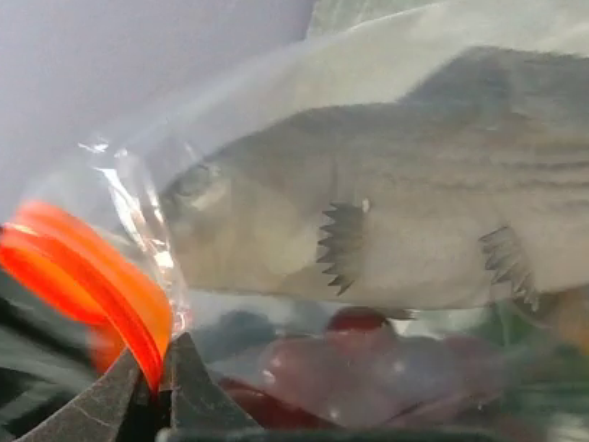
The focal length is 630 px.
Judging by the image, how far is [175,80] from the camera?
746 mm

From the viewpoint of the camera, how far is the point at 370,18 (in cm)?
64.1

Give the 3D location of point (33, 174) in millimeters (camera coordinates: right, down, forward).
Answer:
(-314, -58, 719)

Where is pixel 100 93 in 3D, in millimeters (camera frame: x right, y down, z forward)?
(-228, -150, 716)

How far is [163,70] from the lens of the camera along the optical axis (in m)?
0.736

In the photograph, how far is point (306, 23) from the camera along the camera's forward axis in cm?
78.1

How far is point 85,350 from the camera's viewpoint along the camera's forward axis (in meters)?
0.195

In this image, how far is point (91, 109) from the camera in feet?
2.357

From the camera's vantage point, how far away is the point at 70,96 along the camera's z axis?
27.74 inches

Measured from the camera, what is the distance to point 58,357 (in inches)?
7.62

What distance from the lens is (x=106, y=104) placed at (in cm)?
72.3
